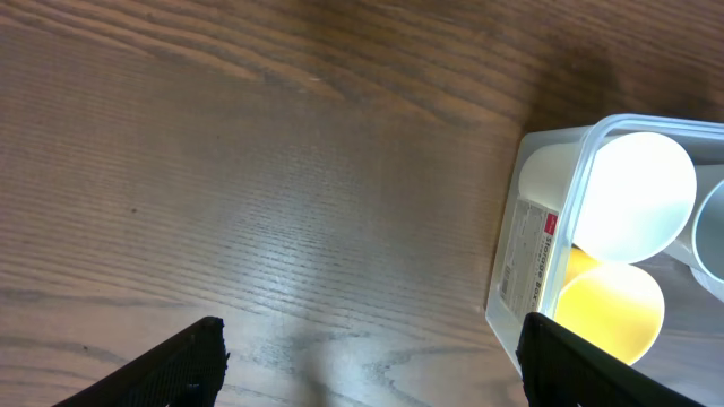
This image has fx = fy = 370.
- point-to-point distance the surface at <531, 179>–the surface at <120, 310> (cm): 32.8
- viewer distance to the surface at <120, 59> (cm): 25.1
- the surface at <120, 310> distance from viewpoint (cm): 28.7
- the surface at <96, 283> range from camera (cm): 28.1
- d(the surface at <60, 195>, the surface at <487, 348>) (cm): 36.1
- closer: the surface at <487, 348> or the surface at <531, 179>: surface at <531, 179>
